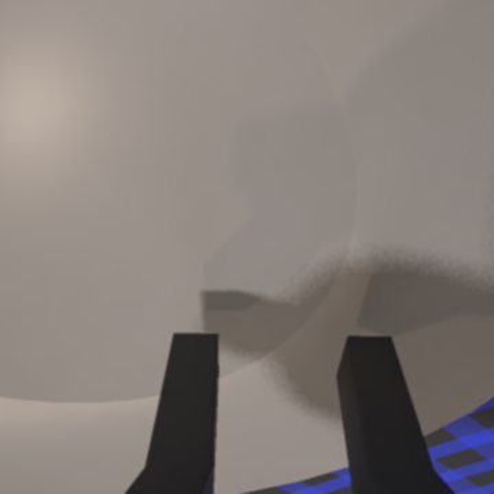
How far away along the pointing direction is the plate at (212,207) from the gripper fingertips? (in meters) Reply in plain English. The approach depth from the fingertips to the plate at (212,207) is about 0.013 meters.
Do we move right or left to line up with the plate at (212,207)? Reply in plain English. To center on the plate at (212,207), the arm must translate left.
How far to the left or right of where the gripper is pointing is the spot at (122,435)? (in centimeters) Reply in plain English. To be in line with the spot at (122,435), the fingertips should slide 4.6 centimeters left.
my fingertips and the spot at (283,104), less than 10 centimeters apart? yes
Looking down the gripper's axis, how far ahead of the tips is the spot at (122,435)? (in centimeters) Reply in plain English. Along the gripper's pointing direction, the spot at (122,435) lies ahead of the fingertips by 0.9 centimeters.
